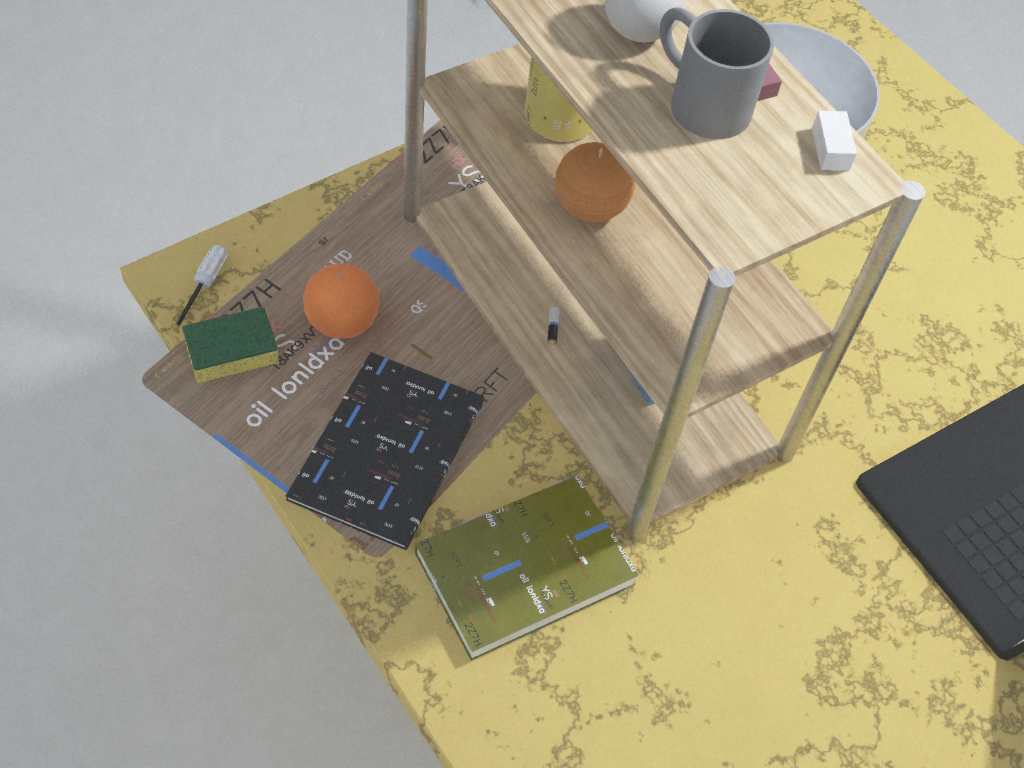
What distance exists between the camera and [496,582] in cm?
126.7

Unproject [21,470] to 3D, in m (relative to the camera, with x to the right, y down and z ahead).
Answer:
(-0.739, 0.130, 2.008)

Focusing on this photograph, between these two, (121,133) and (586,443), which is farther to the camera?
(121,133)

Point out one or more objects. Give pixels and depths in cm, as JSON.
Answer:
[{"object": "block", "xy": [834, 140], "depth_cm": 105.1}]

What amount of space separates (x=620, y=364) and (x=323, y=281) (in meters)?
0.328

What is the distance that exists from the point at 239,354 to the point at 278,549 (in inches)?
25.81

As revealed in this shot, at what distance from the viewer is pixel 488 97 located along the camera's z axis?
135.9 centimetres

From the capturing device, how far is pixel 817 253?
155.6cm

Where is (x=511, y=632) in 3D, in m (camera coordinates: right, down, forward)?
(0.000, 0.231, 1.240)

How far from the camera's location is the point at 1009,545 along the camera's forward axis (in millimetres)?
1344

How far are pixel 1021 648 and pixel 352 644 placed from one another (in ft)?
3.165

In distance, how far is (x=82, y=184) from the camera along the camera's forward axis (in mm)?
2326

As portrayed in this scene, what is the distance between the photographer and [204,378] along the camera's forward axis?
4.541ft

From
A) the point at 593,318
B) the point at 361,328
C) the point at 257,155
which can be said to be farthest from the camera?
the point at 257,155

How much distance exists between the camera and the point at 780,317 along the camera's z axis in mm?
1231

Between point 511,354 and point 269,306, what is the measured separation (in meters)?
0.269

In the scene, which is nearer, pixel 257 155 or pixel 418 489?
pixel 418 489

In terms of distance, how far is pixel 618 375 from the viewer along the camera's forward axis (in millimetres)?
1427
